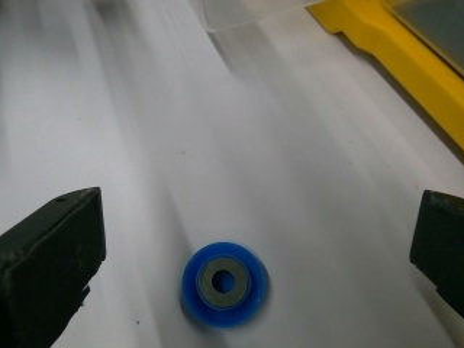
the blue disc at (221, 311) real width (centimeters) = 3
